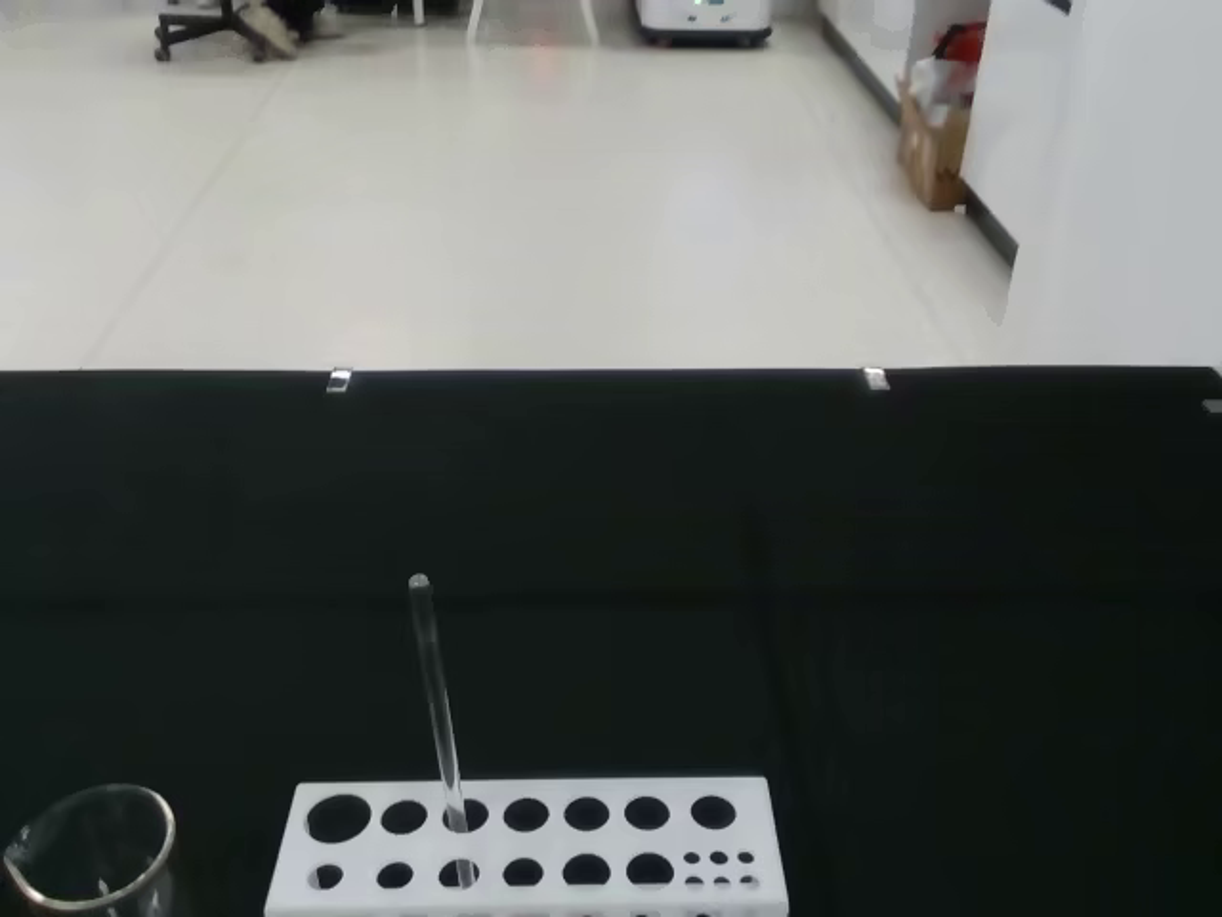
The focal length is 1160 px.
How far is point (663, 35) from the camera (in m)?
4.77
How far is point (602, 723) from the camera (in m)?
0.72
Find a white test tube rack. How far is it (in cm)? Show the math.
Location: (524, 843)
Opposite edges: (281, 846), (778, 846)
Size in the image = 778 − 281 = 497 px
Actual size ≈ 22.6 cm
Depth = focal length × actual size / size in the image = 1160 × 22.6 / 497 = 52.7 cm
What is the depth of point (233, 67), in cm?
419.1
